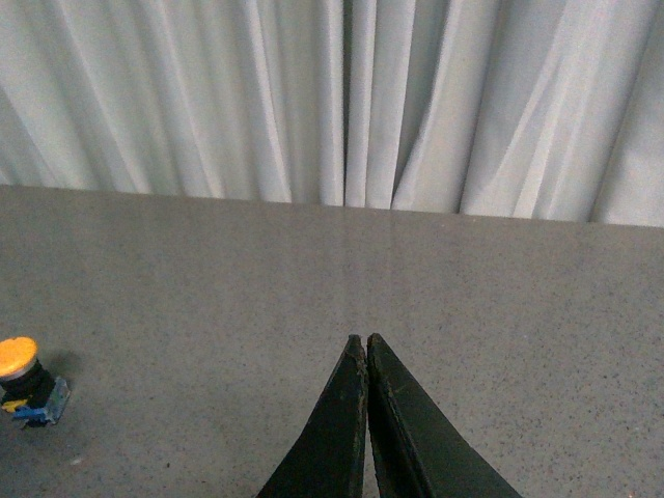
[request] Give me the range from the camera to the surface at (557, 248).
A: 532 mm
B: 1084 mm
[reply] A
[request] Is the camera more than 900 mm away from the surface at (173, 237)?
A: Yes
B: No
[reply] B
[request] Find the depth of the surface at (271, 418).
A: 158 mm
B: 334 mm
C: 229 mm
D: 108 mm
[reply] B
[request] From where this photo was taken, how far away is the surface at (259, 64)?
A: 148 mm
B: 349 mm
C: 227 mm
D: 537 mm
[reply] D
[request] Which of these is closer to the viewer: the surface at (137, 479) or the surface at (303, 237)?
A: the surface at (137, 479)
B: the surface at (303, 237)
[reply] A
